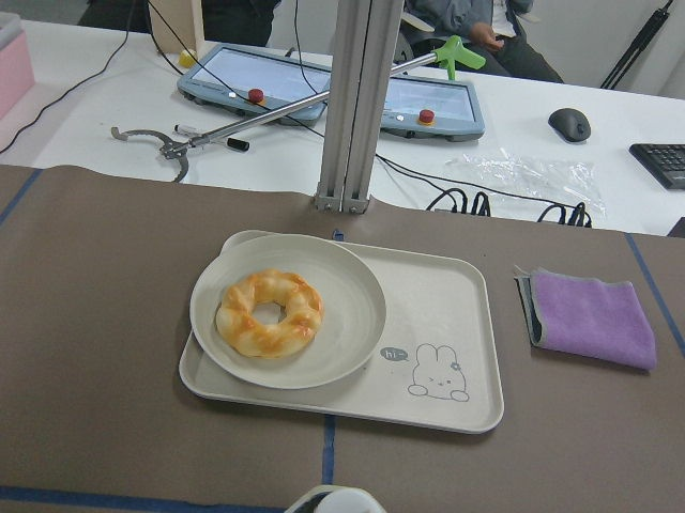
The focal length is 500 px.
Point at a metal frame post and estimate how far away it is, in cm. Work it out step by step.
Location: (354, 107)
Endpoints: (329, 101), (383, 107)
Span in pixels = √((383 − 329)² + (107 − 101)²) = 54 px
Actual span ≈ 6.1 cm
Depth = focal length × actual span ÷ span in pixels = 500 × 6.1 ÷ 54 = 56.5 cm
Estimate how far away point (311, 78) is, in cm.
99.5
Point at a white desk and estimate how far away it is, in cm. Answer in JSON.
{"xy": [96, 160], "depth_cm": 80.0}
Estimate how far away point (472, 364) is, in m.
0.511
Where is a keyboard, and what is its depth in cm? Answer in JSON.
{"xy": [661, 162], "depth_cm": 96.4}
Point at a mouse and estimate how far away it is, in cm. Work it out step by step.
Location: (568, 124)
Endpoints: (557, 110), (586, 139)
Span in pixels = √((586 − 557)² + (139 − 110)²) = 41 px
Actual span ≈ 8.5 cm
Depth = focal length × actual span ÷ span in pixels = 500 × 8.5 ÷ 41 = 103.7 cm
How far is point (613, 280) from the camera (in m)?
0.615
